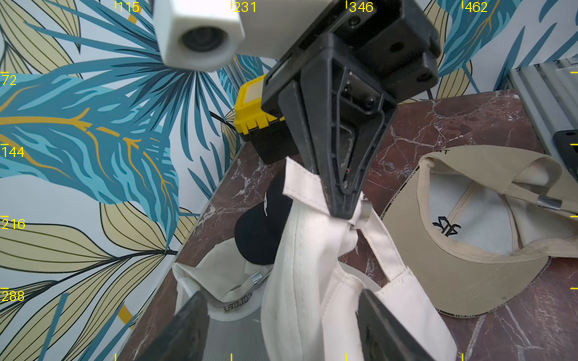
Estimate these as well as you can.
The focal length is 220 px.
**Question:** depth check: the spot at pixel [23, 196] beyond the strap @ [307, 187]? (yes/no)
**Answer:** yes

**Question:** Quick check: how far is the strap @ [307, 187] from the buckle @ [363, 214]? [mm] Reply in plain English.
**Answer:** I get 48 mm.

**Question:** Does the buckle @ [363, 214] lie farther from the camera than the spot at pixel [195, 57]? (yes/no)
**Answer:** yes

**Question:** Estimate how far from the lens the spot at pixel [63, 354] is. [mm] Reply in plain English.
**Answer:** Maybe 386 mm.

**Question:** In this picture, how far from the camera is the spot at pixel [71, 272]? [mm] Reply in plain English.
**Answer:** That's 394 mm.

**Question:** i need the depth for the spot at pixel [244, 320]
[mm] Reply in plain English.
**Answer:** About 365 mm from the camera.

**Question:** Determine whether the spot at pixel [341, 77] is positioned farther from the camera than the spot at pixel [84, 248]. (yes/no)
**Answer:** no

